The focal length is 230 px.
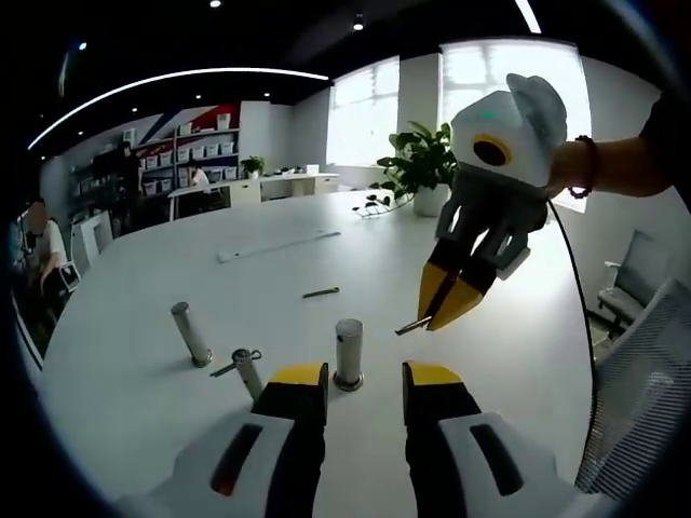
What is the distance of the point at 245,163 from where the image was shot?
2.881m

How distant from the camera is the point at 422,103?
227.6cm

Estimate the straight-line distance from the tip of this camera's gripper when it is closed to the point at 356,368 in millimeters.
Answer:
61

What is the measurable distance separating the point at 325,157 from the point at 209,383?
4794 mm

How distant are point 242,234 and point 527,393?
63.6cm

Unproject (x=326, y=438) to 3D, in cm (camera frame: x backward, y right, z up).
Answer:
(-13.0, -2.5, -12.9)

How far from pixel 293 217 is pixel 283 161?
539.3 cm

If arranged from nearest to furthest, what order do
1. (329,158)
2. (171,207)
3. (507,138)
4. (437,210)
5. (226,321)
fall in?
(507,138) < (226,321) < (437,210) < (171,207) < (329,158)

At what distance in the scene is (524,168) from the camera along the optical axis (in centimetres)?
10.6

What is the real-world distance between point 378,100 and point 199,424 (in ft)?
13.006

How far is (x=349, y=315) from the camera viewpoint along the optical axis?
0.272 metres

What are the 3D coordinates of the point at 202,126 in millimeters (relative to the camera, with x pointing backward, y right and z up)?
(-3632, -3669, 3160)

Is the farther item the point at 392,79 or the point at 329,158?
the point at 329,158

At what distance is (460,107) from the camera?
2.029 metres

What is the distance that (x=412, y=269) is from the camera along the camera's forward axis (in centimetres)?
39.7

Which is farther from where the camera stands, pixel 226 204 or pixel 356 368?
pixel 226 204

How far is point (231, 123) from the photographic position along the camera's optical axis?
13.221ft

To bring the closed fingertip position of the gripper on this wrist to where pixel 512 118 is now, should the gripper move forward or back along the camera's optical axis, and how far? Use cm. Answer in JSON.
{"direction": "back", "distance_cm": 2.7}

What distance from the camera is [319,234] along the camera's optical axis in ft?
1.782

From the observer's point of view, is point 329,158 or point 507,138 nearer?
point 507,138

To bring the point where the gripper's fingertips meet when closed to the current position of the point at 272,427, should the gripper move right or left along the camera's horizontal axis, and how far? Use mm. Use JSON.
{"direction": "left", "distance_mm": 30}

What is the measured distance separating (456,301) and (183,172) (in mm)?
5467

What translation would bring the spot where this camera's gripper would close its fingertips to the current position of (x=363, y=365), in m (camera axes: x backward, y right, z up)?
(-0.086, -0.001, -0.038)

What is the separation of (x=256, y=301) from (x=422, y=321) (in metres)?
0.222

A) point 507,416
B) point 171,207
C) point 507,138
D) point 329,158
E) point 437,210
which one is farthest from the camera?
point 329,158

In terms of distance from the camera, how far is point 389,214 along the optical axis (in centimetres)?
79.7

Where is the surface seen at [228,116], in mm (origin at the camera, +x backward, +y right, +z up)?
(-3798, -3054, 3392)
